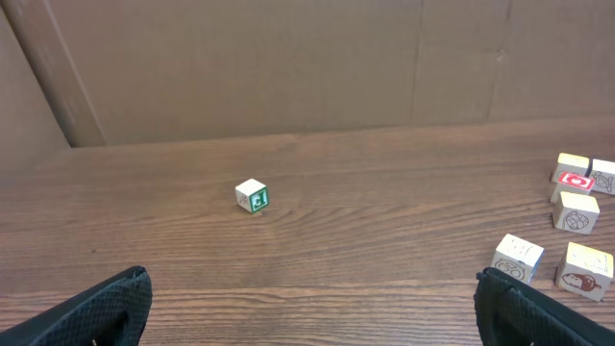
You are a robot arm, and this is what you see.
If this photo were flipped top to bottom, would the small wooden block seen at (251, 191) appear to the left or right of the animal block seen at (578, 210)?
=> left
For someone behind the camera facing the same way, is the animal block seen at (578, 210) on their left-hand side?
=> no
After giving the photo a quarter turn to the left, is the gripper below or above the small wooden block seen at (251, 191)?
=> above
